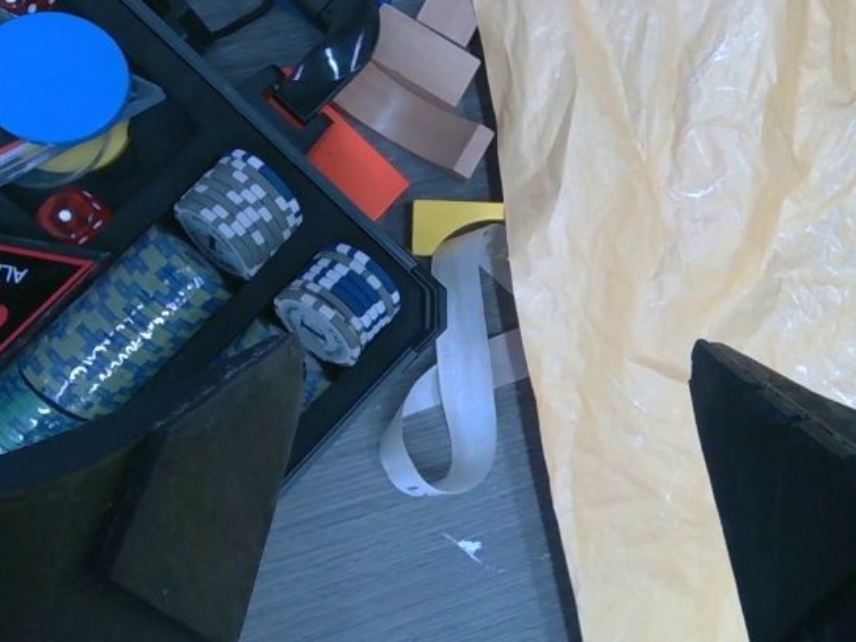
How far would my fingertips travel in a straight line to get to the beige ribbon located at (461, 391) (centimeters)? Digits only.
17.0
